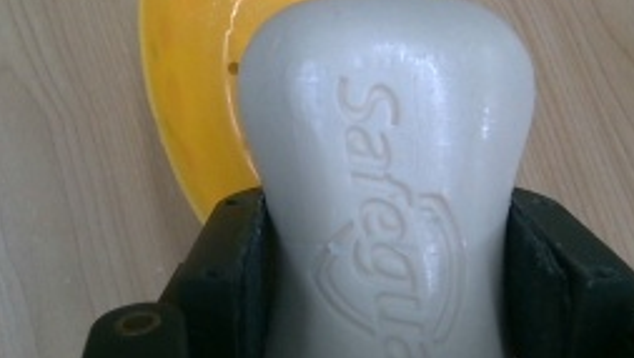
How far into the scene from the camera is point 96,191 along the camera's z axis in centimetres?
18.5

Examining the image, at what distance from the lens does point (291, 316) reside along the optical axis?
86mm

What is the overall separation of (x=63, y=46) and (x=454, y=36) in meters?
0.15

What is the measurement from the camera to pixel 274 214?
90mm

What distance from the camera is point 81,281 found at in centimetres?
18.0

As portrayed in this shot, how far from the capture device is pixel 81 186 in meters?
0.18

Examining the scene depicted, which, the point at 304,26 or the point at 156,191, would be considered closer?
the point at 304,26

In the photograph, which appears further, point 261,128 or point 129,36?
point 129,36

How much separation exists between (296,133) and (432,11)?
29mm

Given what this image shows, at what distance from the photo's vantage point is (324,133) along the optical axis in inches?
3.26

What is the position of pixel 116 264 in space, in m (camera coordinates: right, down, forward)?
(-0.066, 0.028, 0.181)

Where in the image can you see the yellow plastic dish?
(199, 16)

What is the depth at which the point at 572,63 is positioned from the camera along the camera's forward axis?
200 mm

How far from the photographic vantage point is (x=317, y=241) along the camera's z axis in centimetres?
8.3

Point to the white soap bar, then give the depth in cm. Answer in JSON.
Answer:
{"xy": [392, 214], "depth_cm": 8.1}

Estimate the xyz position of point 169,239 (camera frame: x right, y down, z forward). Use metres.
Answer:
(-0.049, 0.020, 0.183)

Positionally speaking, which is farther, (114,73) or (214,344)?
(114,73)
